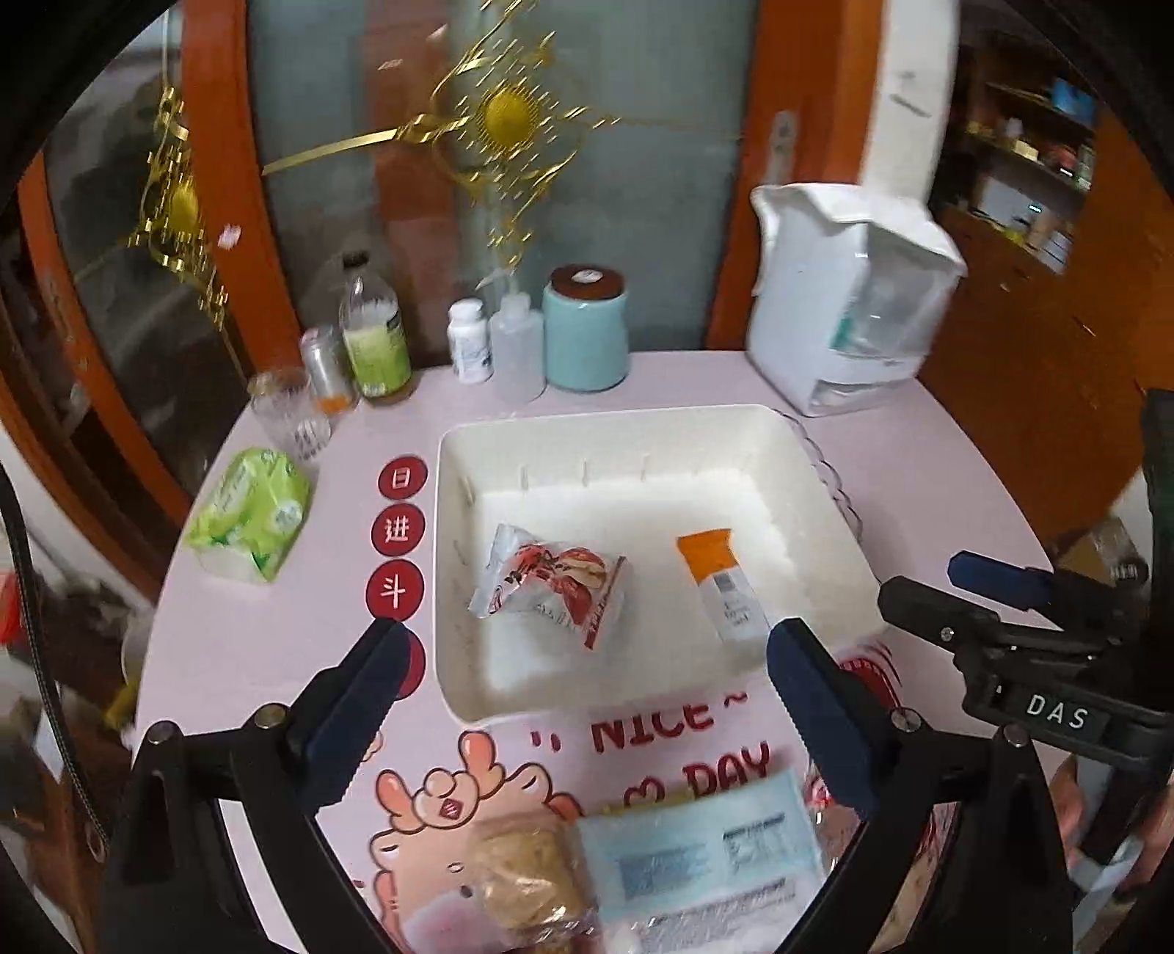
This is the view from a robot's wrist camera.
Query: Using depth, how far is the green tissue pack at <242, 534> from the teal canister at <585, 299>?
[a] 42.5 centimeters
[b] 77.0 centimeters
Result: a
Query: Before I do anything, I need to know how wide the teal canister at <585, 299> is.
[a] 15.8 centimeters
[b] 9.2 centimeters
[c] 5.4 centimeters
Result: b
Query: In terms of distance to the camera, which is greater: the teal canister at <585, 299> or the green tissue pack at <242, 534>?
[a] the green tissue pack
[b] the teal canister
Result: b
